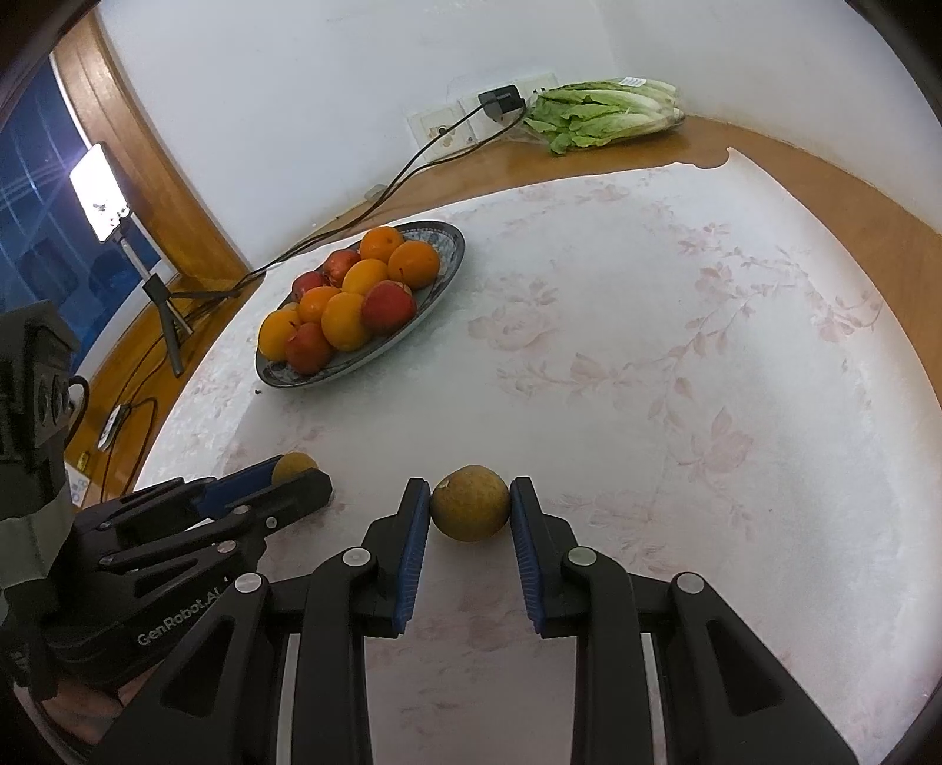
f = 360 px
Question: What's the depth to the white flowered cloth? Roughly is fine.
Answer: 144 millimeters

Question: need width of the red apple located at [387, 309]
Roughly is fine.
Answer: 30 millimeters

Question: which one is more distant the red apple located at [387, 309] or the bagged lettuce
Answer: The bagged lettuce

